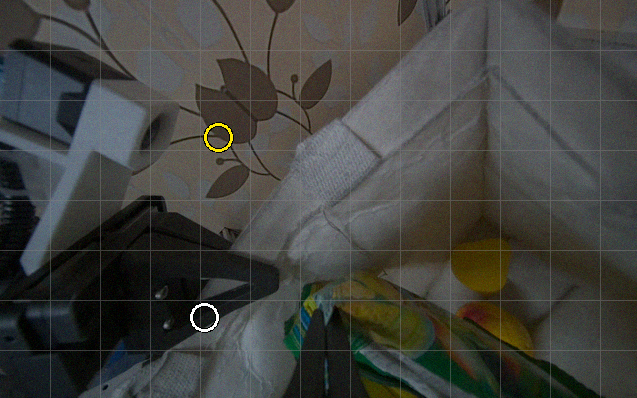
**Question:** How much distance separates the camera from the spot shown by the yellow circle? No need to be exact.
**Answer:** 46 cm.

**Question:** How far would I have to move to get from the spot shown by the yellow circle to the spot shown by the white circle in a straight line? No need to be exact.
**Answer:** Estimated: 40 cm.

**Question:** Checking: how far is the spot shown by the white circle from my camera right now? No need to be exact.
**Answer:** 13 cm, roughly.

